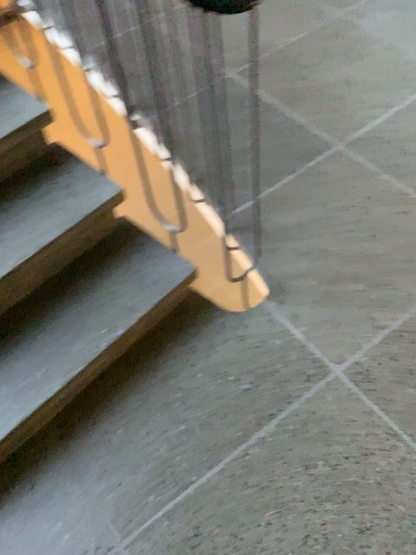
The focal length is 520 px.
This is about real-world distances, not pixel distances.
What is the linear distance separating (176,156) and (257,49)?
958 millimetres

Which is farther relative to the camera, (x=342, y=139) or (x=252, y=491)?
(x=342, y=139)

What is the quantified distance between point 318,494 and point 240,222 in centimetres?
97

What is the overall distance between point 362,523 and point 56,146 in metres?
1.47

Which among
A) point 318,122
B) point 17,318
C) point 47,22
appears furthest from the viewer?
point 47,22

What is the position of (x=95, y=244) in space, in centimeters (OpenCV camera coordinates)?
(-36, -10, 167)

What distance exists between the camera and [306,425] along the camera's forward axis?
139 centimetres

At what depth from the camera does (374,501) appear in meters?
1.26

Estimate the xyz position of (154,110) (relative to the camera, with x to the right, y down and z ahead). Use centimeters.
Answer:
(-23, -72, 227)

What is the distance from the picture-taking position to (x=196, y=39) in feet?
8.64

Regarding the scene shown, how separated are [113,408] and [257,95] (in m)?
1.50

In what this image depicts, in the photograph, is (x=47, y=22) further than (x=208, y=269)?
Yes

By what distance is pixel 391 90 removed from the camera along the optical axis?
221cm

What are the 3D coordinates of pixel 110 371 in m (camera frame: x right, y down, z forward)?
(-0.29, 0.28, 1.54)

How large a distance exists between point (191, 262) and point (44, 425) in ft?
2.09

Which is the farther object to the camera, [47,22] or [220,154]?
[47,22]

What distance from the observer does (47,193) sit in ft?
5.29

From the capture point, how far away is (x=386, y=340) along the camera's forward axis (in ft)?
4.97

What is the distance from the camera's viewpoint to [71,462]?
1389 mm

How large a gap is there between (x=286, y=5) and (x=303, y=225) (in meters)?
1.51

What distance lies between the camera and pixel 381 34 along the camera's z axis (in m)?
2.46

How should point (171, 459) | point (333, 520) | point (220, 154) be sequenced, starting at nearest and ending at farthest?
point (333, 520) < point (171, 459) < point (220, 154)

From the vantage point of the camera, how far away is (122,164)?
216 cm
